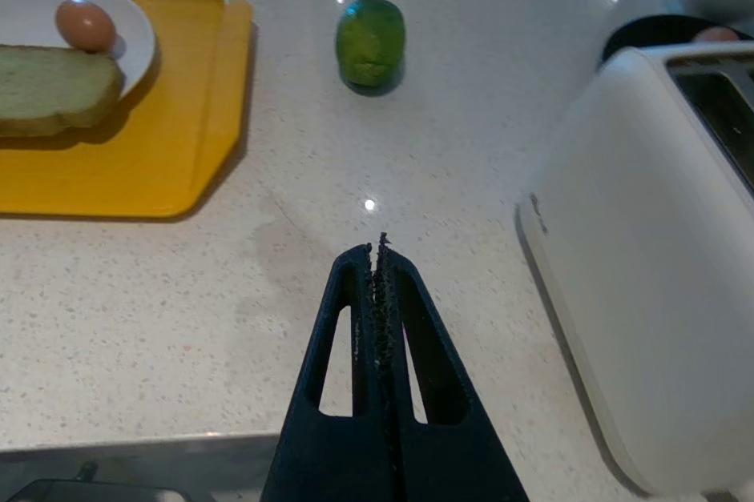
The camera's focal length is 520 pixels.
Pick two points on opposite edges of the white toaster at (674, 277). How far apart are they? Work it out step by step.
True size ≈ 24.6 cm
Opposite edges: (674, 45), (674, 494)
Apparent size = 494 − 45 = 449 px
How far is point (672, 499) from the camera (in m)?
0.33
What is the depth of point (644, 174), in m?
0.27
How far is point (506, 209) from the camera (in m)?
0.43
